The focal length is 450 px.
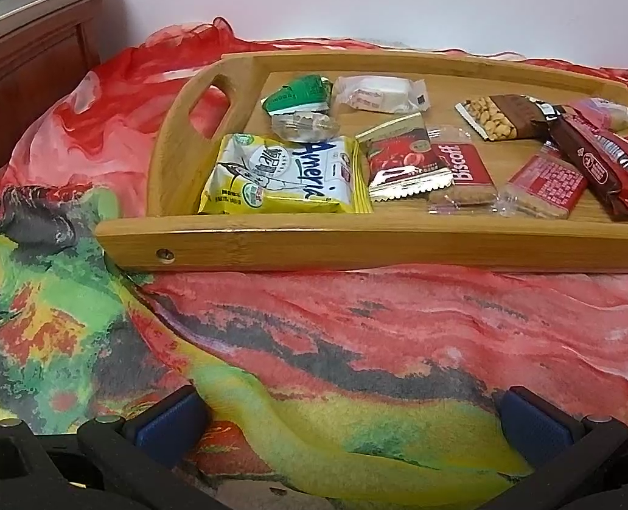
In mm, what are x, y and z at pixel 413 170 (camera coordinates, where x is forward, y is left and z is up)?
(214, -47, 41)

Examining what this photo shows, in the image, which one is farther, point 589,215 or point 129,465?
point 589,215

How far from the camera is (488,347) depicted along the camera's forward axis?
15.9 centimetres

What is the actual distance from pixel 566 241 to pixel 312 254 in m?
0.106

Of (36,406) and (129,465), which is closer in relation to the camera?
(129,465)

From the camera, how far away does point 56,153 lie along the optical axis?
31.7 cm

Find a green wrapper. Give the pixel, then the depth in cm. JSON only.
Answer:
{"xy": [296, 93], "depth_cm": 25.8}

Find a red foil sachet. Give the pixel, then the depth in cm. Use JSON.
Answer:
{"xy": [401, 159], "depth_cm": 21.8}

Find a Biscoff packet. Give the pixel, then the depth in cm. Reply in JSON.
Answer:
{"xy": [466, 172], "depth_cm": 21.8}

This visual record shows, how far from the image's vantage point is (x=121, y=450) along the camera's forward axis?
0.260ft

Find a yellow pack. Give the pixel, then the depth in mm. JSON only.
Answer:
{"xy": [283, 176], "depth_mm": 208}

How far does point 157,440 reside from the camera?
0.104 metres

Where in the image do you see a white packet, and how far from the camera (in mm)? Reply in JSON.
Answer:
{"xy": [378, 93], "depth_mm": 286}

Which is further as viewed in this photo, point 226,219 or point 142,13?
point 142,13

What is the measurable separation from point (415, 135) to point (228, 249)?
11.8cm

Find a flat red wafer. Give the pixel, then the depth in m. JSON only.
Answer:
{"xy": [549, 185], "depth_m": 0.212}

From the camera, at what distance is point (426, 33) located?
580mm

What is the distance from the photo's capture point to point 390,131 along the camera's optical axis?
257 millimetres

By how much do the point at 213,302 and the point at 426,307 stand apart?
85mm

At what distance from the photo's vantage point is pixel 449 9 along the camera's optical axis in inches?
21.82

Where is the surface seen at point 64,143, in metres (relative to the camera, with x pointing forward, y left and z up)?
(0.324, 0.205, 0.092)

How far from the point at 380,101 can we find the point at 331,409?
0.214 metres

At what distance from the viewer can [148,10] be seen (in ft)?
1.867
